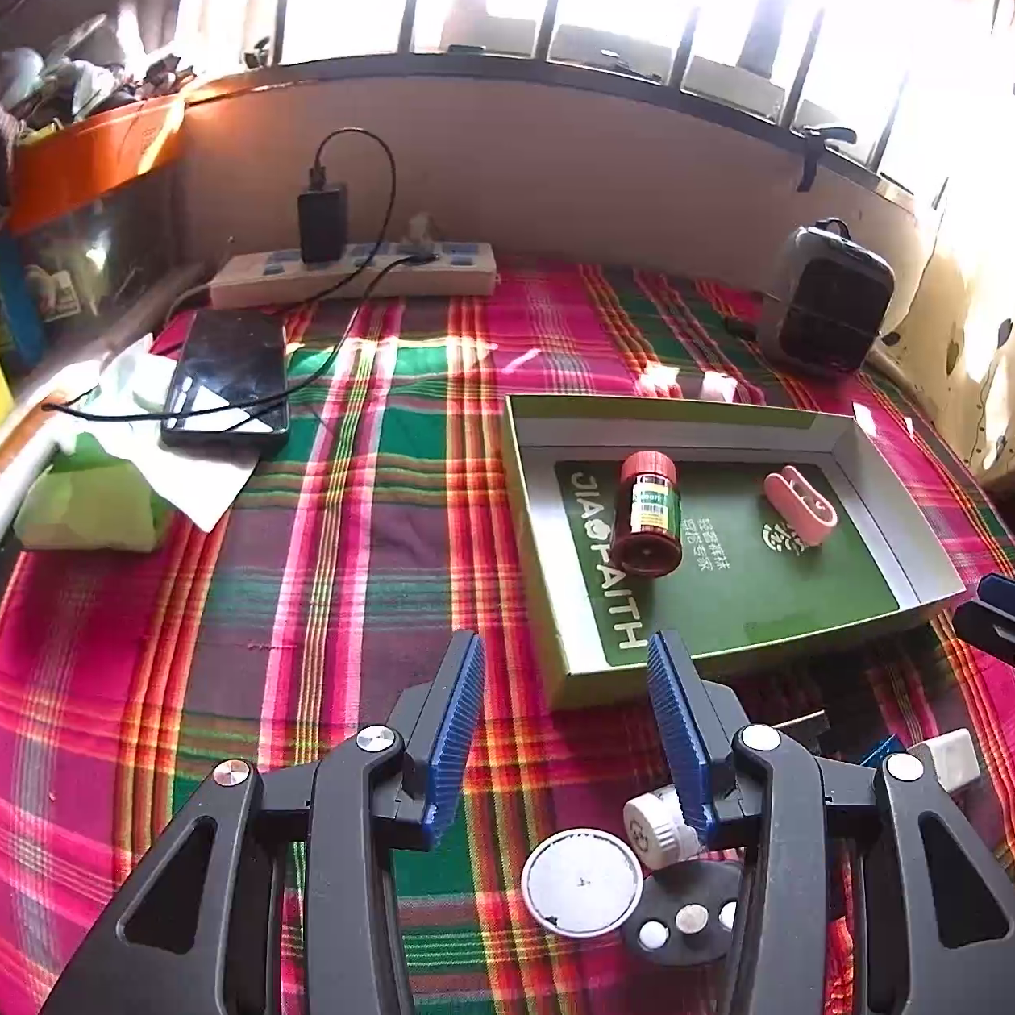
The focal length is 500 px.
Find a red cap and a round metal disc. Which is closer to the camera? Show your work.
Red cap: at (648, 466), depth ≈ 23.1 cm
Round metal disc: at (582, 883), depth ≈ 11.1 cm
Depths: 11.1 < 23.1
Answer: round metal disc
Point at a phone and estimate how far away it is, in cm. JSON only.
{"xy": [230, 383], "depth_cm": 23.6}
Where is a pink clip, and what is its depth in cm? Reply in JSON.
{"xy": [800, 509], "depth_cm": 25.5}
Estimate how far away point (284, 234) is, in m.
0.41
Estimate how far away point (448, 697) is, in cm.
9.0
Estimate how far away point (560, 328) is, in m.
0.38
